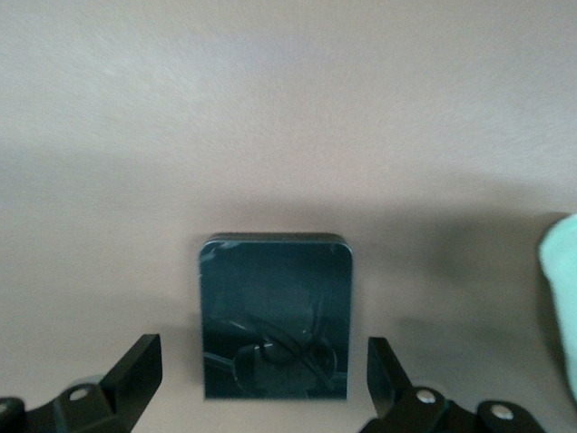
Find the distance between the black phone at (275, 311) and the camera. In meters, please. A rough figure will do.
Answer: around 0.16m
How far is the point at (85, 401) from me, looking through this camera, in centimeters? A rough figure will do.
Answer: around 10cm
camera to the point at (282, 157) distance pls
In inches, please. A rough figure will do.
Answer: around 7in
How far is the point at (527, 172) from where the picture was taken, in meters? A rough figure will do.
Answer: around 0.17m
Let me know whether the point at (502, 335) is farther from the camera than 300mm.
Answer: no
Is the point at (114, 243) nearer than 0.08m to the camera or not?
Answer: no
